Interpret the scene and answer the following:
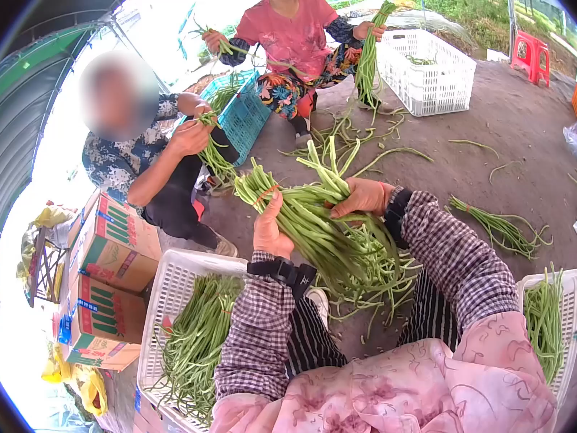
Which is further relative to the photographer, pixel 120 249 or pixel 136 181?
pixel 120 249

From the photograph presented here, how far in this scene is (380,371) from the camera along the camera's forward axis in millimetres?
247

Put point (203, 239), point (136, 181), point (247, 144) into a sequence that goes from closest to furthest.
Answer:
point (136, 181), point (203, 239), point (247, 144)

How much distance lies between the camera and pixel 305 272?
0.365 meters

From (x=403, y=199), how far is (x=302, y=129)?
2.955 feet

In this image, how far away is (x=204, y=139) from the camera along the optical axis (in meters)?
0.565

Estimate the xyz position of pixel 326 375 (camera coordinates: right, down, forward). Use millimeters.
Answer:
(60, 265, 296)

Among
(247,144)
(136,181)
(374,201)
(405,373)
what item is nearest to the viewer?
(405,373)

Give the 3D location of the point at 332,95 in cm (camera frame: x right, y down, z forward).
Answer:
(26.5, -75.7, 122.0)

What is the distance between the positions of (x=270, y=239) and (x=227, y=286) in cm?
38.1

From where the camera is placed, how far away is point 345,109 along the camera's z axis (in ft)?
3.669

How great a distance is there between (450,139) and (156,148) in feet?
4.298

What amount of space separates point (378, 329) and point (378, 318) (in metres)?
0.039

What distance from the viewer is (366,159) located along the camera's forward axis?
0.927 m

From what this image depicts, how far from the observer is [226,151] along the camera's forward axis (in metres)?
0.893

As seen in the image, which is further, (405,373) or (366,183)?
(366,183)

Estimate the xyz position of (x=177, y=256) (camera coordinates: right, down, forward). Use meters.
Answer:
(-0.426, 0.150, 0.761)

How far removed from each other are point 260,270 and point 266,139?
1.034m

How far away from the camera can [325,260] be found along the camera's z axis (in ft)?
1.254

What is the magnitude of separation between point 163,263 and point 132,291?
644 mm

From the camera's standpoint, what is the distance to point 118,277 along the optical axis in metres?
0.941

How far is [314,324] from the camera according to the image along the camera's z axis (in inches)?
14.87

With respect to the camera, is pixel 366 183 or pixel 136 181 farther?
pixel 136 181
